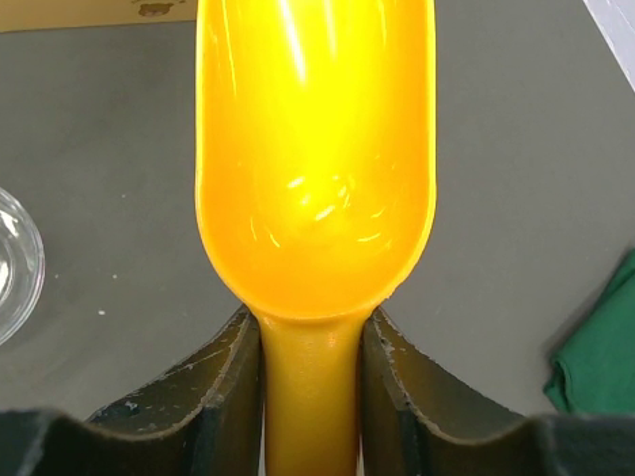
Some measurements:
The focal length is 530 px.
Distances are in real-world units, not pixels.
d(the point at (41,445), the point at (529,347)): 42.9 cm
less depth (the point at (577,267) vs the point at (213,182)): the point at (213,182)
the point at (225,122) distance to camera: 13.2 cm
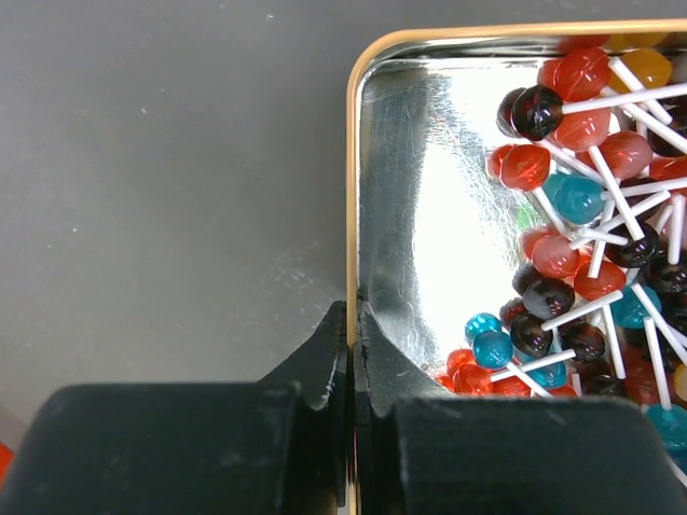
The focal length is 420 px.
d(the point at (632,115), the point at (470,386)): 9.9 cm
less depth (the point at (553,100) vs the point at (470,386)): the point at (553,100)
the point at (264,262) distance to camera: 16.1 cm
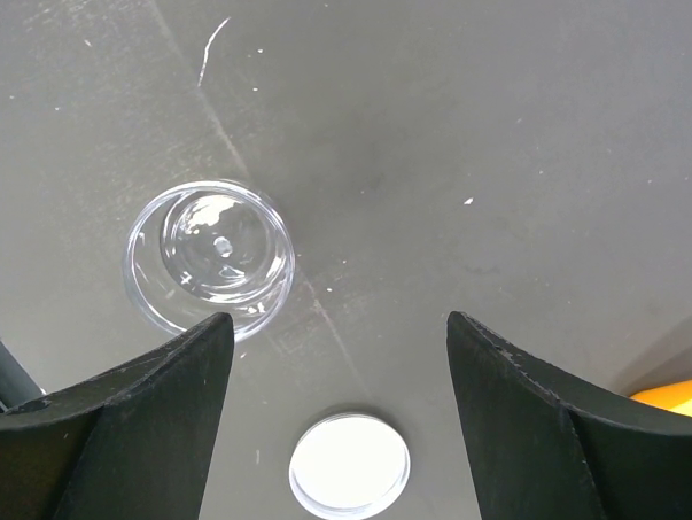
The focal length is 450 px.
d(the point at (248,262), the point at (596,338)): 25.5 cm
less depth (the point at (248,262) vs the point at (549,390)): the point at (549,390)
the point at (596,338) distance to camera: 32.6 cm
